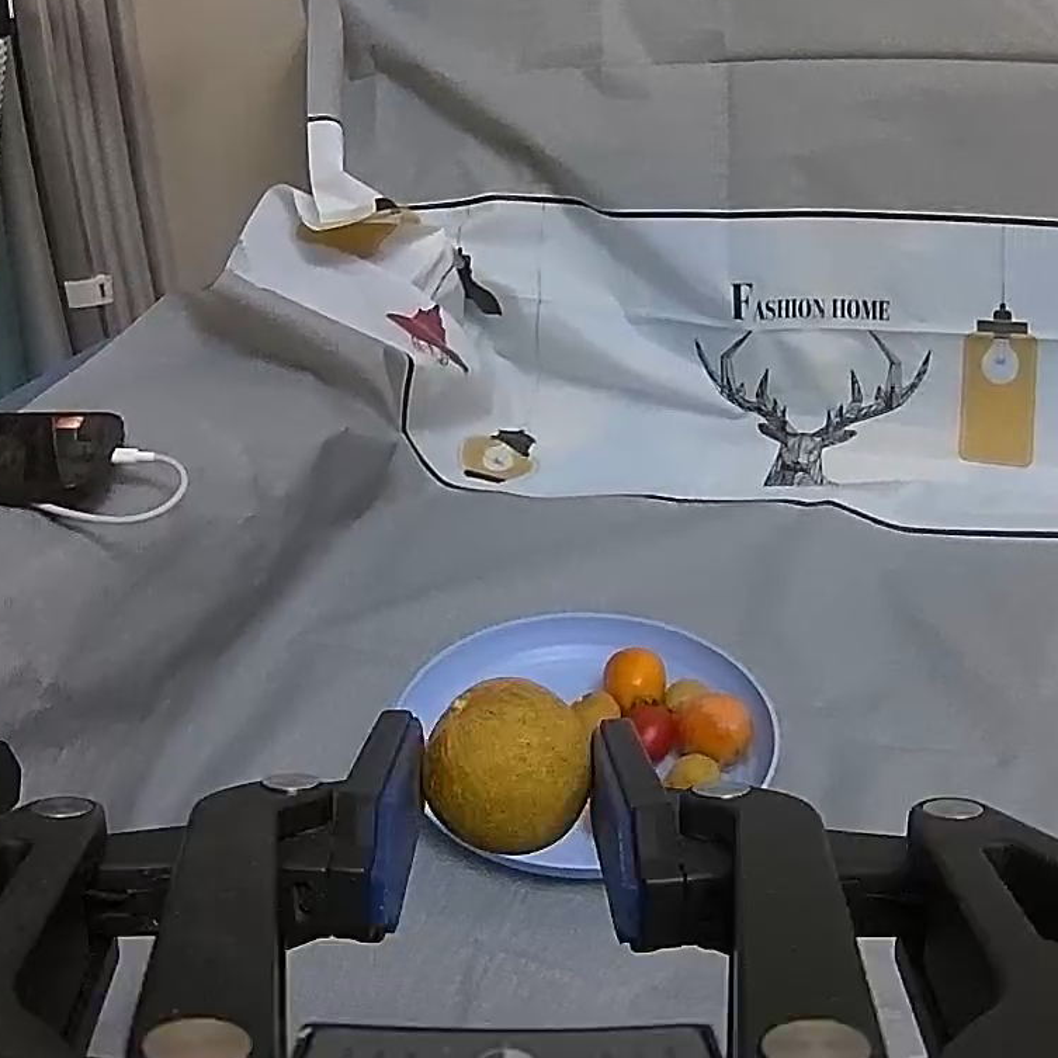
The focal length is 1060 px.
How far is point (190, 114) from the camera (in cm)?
112.7
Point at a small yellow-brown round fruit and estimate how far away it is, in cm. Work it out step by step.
Pixel: (506, 759)
Edge pixels: (506, 679), (506, 852)
Span in pixels = 852 - 679 = 173 px
Real span: about 2.2 cm
Depth = focal length * real span / span in pixels = 1060 * 2.2 / 173 = 13.5 cm
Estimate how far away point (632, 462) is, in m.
0.814
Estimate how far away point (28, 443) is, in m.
0.505
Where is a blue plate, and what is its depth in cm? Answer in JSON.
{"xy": [561, 652], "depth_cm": 59.3}
